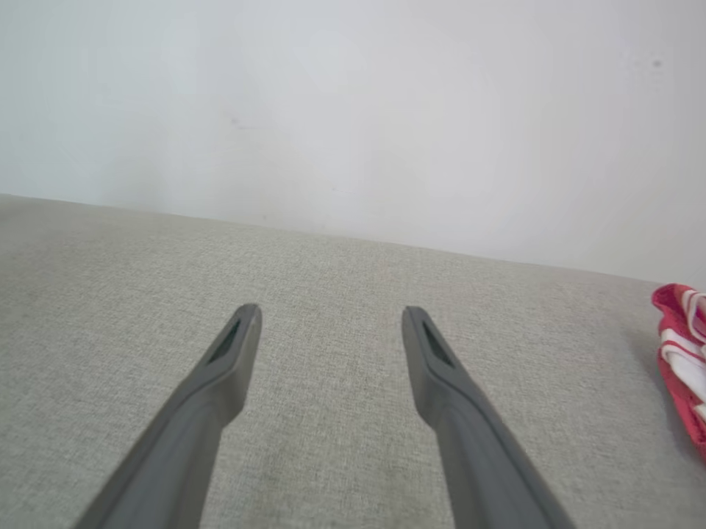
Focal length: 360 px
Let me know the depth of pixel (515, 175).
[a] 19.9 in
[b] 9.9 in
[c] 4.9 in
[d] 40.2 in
a
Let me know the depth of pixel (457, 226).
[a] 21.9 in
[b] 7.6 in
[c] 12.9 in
a
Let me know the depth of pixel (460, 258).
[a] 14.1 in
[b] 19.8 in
a
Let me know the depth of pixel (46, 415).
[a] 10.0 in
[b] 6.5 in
b
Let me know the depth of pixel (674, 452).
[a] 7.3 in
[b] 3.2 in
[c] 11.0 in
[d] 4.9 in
a
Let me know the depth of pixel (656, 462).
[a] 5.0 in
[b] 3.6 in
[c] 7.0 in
c
